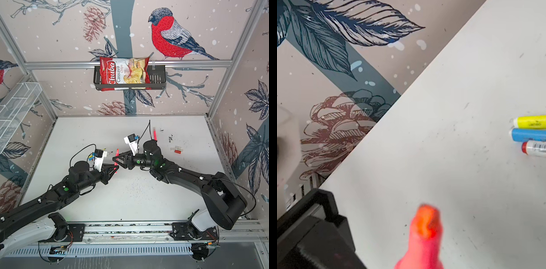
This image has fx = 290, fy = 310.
nearer the camera? the spot at (545, 252) or the spot at (292, 226)
Tell me briefly. The spot at (292, 226) is nearer.
How far from the camera would you say the spot at (295, 32) is? Tell me briefly. The camera is 55.9 cm from the spot at (295, 32).
Which is farther away in this picture, the spot at (409, 115) or the spot at (328, 124)? Tell me briefly. The farther one is the spot at (328, 124).
Tell me the distance from the viewpoint to the spot at (452, 118). Tell me briefly. That's 47.0 cm.
